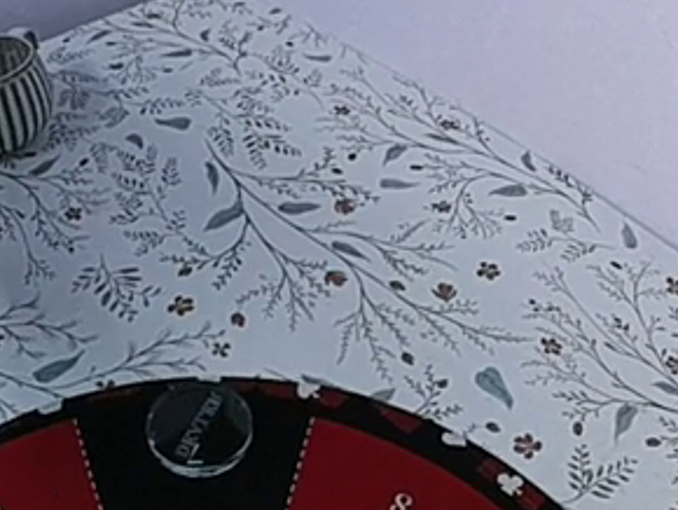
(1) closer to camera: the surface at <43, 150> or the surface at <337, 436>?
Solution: The surface at <337, 436>
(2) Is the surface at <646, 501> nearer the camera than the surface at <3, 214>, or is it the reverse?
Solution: The surface at <646, 501>
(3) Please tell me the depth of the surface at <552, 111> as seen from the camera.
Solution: Roughly 62.4 cm
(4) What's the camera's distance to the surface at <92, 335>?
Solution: Roughly 48.7 cm
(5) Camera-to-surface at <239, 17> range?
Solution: Roughly 80.0 cm
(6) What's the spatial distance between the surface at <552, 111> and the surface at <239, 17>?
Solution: Roughly 35.0 cm
